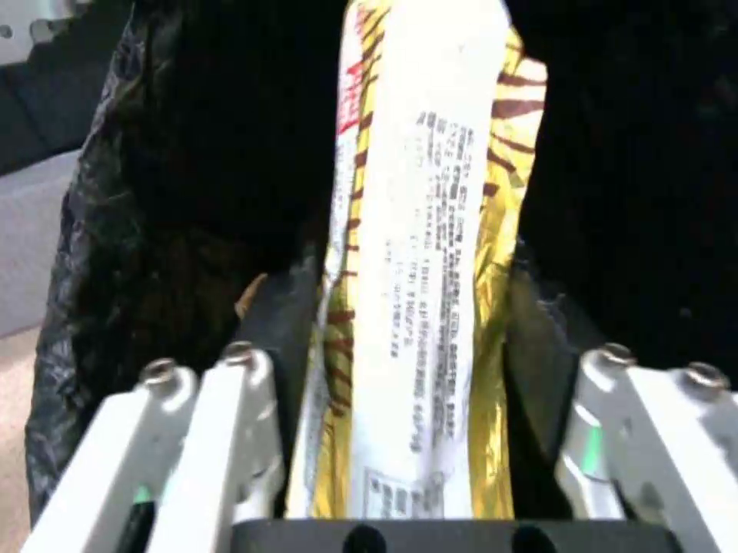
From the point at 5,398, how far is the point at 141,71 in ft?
1.970

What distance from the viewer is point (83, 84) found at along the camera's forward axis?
46.7cm

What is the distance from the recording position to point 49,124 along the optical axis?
1.566 ft

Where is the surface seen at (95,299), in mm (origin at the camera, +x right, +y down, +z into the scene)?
(-104, 6, 141)

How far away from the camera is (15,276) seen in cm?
52.9

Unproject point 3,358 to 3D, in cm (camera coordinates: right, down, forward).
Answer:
(-54.7, 9.1, 55.8)

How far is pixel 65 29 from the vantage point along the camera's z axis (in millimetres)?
432

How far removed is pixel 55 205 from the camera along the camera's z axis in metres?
0.496

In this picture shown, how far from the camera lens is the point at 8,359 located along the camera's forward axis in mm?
556

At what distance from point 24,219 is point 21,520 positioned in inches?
11.04

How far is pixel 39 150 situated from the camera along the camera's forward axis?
0.487 metres

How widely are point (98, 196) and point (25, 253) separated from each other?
533 mm

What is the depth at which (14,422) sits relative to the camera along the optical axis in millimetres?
497

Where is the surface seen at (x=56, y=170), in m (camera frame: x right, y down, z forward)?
(-0.411, -0.105, 0.489)

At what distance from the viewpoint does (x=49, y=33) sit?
43.0cm
